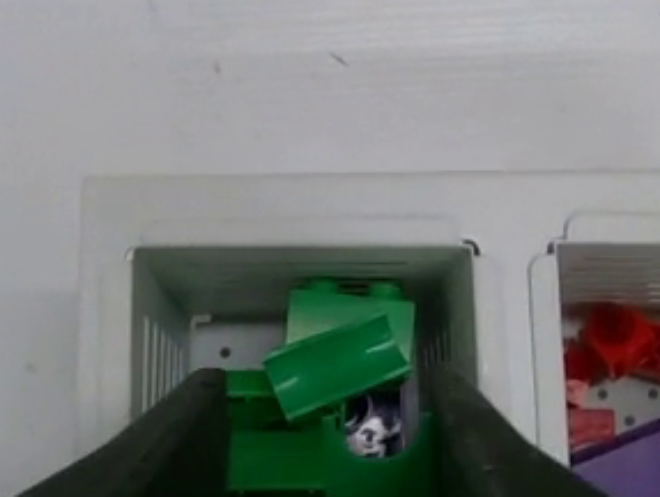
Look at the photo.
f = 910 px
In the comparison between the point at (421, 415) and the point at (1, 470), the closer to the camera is the point at (421, 415).
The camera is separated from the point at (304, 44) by 34.4 centimeters.
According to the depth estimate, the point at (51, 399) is 31.5 centimeters from the camera.
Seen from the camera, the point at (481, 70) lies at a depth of 34.5 centimeters.
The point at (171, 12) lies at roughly 34.6 centimeters from the camera.
